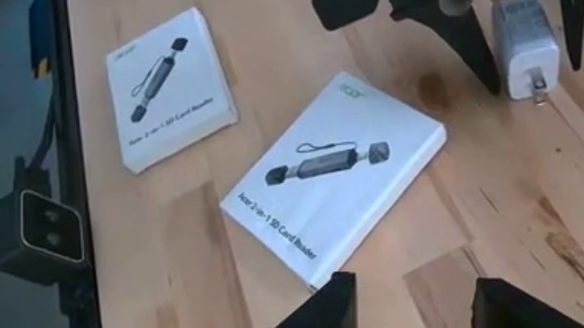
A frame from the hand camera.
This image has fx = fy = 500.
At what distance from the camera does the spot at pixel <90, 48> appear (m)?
0.475 meters
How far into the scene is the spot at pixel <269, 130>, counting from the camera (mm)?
346 millimeters
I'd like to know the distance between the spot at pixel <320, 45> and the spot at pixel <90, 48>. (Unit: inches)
8.8 inches
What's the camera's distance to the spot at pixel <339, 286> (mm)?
96 millimeters
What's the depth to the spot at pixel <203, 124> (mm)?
356 millimeters
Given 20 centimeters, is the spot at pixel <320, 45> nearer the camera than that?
no
